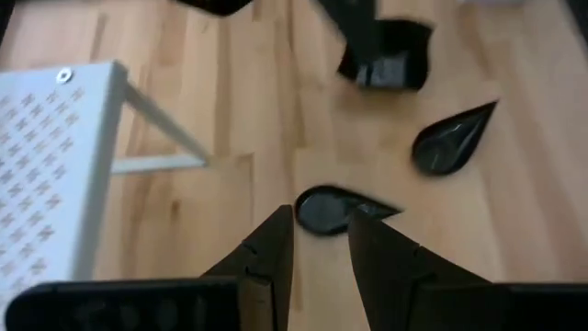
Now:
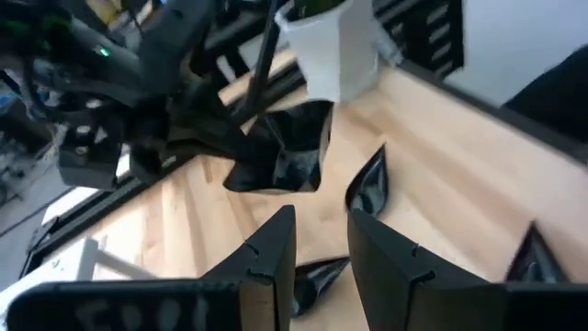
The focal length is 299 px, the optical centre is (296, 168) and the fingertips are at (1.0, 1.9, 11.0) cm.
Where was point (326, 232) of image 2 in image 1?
[380, 162]
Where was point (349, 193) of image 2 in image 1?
[421, 136]
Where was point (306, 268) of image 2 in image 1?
[349, 193]
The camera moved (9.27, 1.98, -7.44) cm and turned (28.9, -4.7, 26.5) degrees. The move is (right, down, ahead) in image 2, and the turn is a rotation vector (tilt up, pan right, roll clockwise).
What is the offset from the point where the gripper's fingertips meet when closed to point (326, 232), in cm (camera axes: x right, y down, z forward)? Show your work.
Same point in image 1: (380, 162)
Lens distortion: small
Corrected for the turn = (380, 162) rotated by (-28.9, 4.7, -26.5) degrees = (440, 270)
Parallax in x = 440 - 326 = 114 px
Pixels from centre = 440 - 296 = 144 px
Depth = (focal length * move right - pixels from centre * move ahead) / parallax = (299 * 9.27 - 144 * (-7.44)) / 114 = (2771.73 - (-1071.36)) / 114 = 3843.09 / 114 = 33.7 cm
Right of the camera = (x - centre x) * depth / focal length = (326 - 296) * 33.7 / 299 = 3.4 cm
Down from the camera = (y - centre y) * depth / focal length = (232 - 168) * 33.7 / 299 = 7.2 cm
From the fingertips = (right, down, depth) - fingertips = (3.4, 7.2, 33.7) - (1.0, 1.9, 11.0) = (2.4, 5.3, 22.7) cm
Is that point where the fingertips would close? no
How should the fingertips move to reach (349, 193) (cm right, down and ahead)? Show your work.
Same point in image 1: (421, 136)
Lens distortion: small
Corrected for the turn = (421, 136) rotated by (-28.9, 4.7, -26.5) degrees = (460, 224)
Parallax in x = 460 - 349 = 111 px
Pixels from centre = 460 - 296 = 164 px
Depth = (focal length * move right - pixels from centre * move ahead) / parallax = (299 * 9.27 - 164 * (-7.44)) / 111 = (2771.73 - (-1220.16)) / 111 = 3991.89 / 111 = 36.0 cm
Right of the camera = (x - centre x) * depth / focal length = (349 - 296) * 36.0 / 299 = 6.4 cm
Down from the camera = (y - centre y) * depth / focal length = (193 - 168) * 36.0 / 299 = 3.0 cm
From the fingertips = (right, down, depth) - fingertips = (6.4, 3.0, 36.0) - (1.0, 1.9, 11.0) = (5.4, 1.1, 25.0) cm
Is that point where the fingertips would close? no
